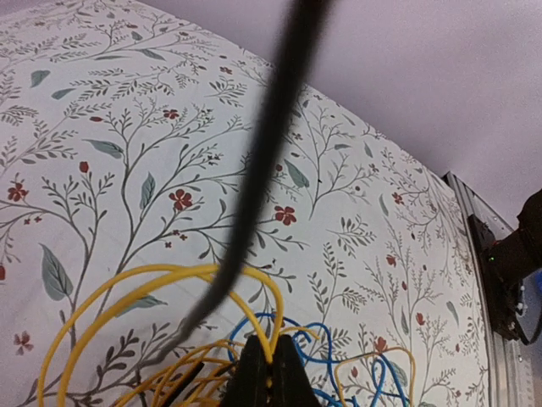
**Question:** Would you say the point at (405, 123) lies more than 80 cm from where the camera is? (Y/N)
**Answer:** N

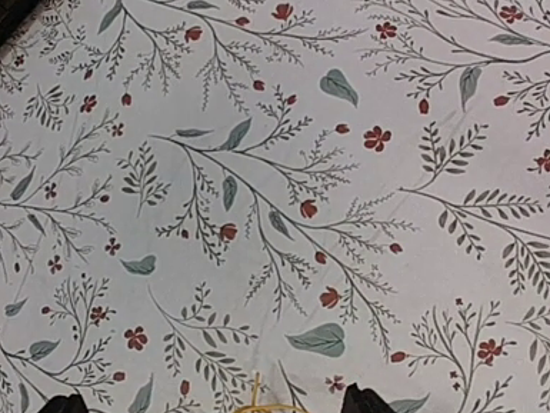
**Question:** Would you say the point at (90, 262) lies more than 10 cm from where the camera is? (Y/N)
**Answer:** Y

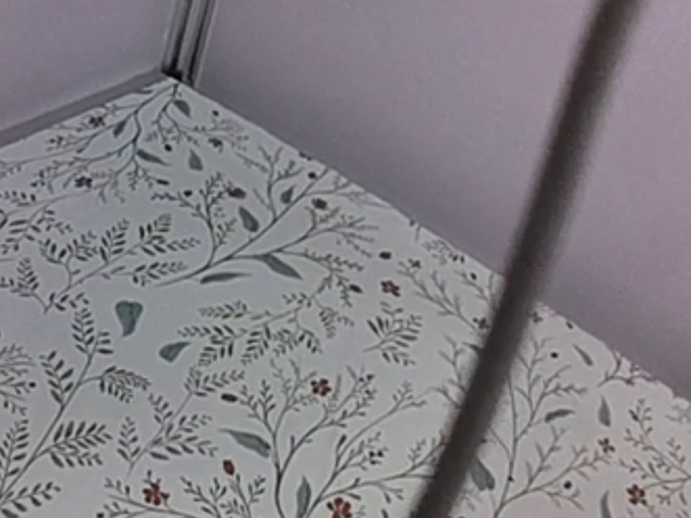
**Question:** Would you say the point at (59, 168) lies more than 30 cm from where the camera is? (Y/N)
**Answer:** Y

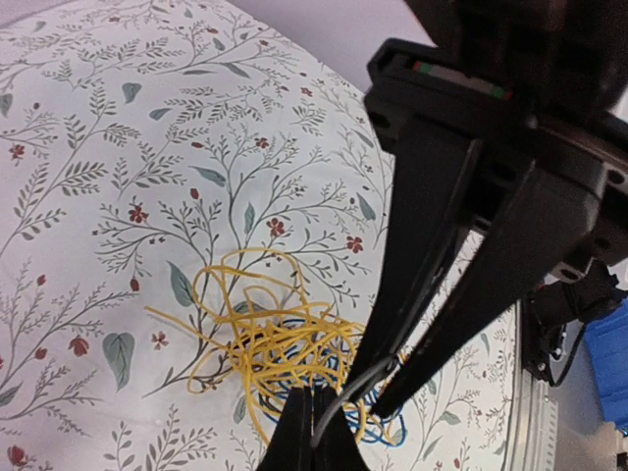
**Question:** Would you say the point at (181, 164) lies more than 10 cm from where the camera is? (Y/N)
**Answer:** Y

